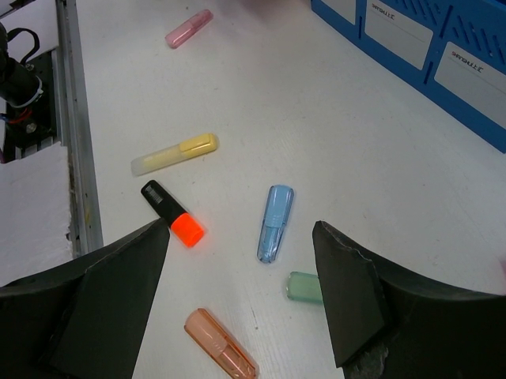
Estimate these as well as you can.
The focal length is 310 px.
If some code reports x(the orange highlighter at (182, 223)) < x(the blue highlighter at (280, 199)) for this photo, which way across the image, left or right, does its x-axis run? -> Right
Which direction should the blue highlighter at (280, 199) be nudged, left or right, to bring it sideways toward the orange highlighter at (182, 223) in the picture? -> Left
